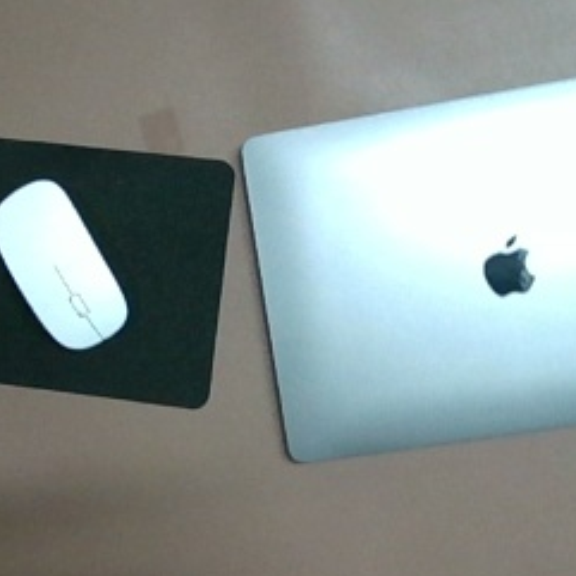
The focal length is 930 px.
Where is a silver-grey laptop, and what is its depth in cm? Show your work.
Location: (524, 259)
Edge pixels: (489, 96), (538, 427)
Size in the image = sqrt((538 - 489)^2 + (427 - 96)^2) = 335 px
Real size: about 20.9 cm
Depth = focal length * real size / size in the image = 930 * 20.9 / 335 = 58.0 cm
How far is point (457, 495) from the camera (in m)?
0.605
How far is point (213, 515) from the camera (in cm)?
62.5
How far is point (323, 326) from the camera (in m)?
0.595
